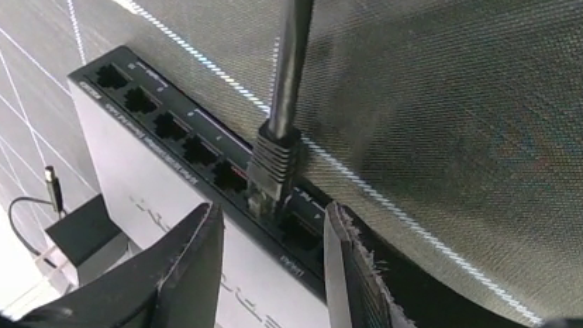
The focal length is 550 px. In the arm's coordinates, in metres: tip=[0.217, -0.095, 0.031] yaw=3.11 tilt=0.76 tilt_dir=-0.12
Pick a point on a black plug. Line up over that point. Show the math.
Black plug: pixel (273, 168)
Spot straight below the gripper: (304, 185)
Error right in the picture ≈ -0.006 m
Error up in the picture ≈ 0.007 m
Picture right, in the arm's axes = (cos(yaw), sin(yaw)) = (cos(3.11), sin(3.11)) = (-1.000, 0.032)
Picture up, in the arm's axes = (-sin(yaw), cos(yaw)) = (-0.032, -1.000)
Move = error right × picture right + error up × picture up = -0.006 × (-1.000, 0.032) + 0.007 × (-0.032, -1.000) = (0.006, -0.007) m
Target = tip + move = (0.217, -0.095) + (0.006, -0.007) = (0.223, -0.102) m
Length of the move = √(0.006² + (-0.007)²) = 0.009 m
Lined up before the move (within 0.02 m)? 0.009 < 0.02, so yes
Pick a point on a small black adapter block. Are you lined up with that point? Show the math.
Small black adapter block: pixel (85, 232)
Spot straight below the gripper: (304, 185)
Error right in the picture ≈ -0.161 m
Error up in the picture ≈ -0.169 m
Picture right, in the arm's axes = (cos(yaw), sin(yaw)) = (cos(3.11), sin(3.11)) = (-1.000, 0.032)
Picture up, in the arm's axes = (-sin(yaw), cos(yaw)) = (-0.032, -1.000)
Move = error right × picture right + error up × picture up = -0.161 × (-1.000, 0.032) + (-0.169) × (-0.032, -1.000) = (0.166, 0.164) m
Target = tip + move = (0.217, -0.095) + (0.166, 0.164) = (0.383, 0.069) m
Length of the move = √(0.166² + 0.164²) = 0.233 m
Lined up (within 0.02 m)? 0.233 ≥ 0.02, so no
